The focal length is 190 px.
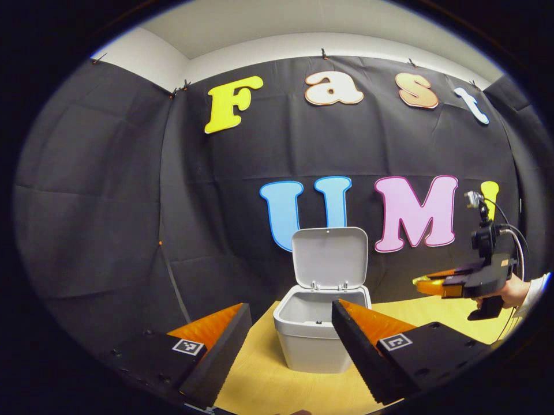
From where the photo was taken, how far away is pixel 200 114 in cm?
73.4

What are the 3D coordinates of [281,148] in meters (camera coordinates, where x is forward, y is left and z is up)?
(0.662, -0.016, 0.253)

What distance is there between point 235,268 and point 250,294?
0.570 ft

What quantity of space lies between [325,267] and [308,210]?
26.8 centimetres

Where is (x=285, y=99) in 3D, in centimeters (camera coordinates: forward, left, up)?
(63.1, -2.8, 49.9)

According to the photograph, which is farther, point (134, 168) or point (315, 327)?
point (134, 168)

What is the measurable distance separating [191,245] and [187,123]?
2.196 ft

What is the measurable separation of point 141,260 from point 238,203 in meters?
0.51

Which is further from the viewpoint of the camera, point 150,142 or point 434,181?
point 150,142

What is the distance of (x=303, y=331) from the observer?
312 mm

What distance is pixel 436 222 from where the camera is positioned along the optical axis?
48.6cm

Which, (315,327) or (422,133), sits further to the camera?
(422,133)

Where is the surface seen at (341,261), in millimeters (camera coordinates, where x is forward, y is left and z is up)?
(433, -164, -159)

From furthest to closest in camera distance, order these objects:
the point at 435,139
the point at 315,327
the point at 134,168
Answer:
1. the point at 134,168
2. the point at 435,139
3. the point at 315,327

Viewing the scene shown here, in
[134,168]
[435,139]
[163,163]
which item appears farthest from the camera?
[163,163]

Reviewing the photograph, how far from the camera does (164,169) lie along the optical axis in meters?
0.70

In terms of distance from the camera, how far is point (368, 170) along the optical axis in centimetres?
56.7

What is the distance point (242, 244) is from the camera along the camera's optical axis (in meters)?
0.79

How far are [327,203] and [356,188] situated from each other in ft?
0.40

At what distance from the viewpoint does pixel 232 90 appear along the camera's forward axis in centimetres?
69.7

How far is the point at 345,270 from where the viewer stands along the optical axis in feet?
1.42

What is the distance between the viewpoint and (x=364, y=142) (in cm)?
55.8

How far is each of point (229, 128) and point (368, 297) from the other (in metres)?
0.86
